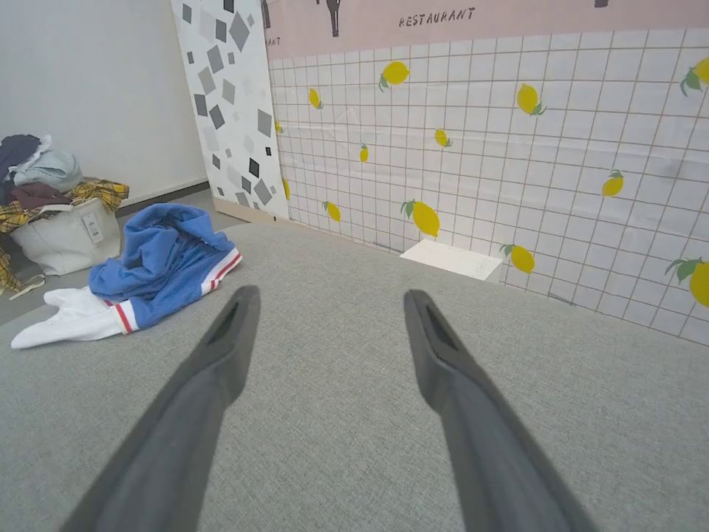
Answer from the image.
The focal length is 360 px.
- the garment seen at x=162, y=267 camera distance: 39 centimetres
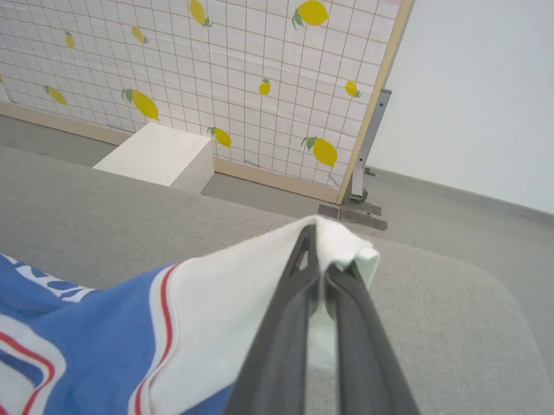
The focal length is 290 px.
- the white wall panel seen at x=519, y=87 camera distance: 76 centimetres
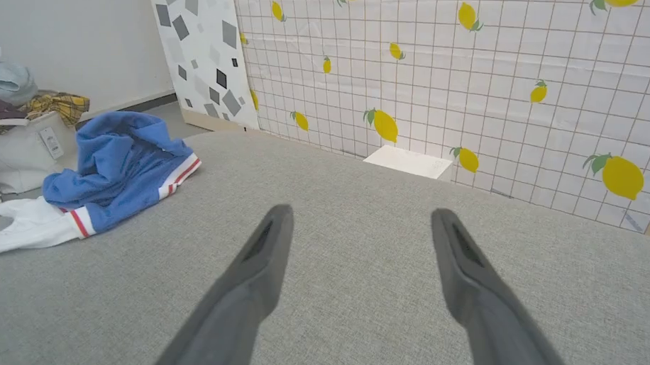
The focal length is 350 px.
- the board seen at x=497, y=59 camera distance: 77 centimetres
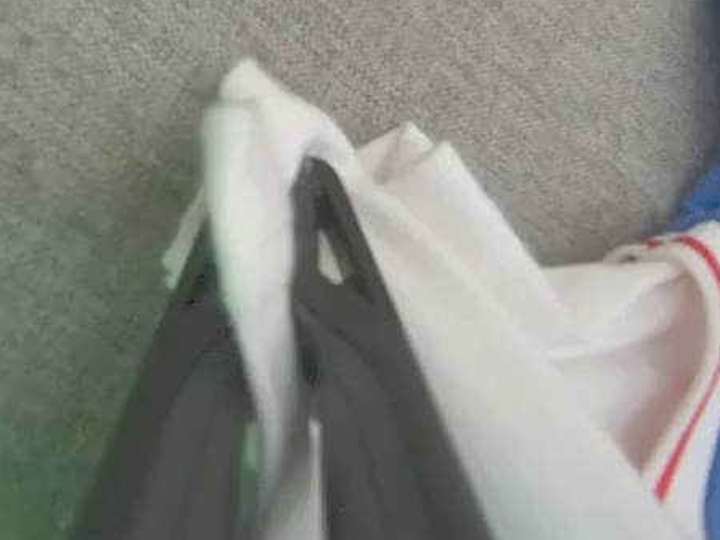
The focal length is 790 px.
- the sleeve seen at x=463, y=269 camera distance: 11 centimetres
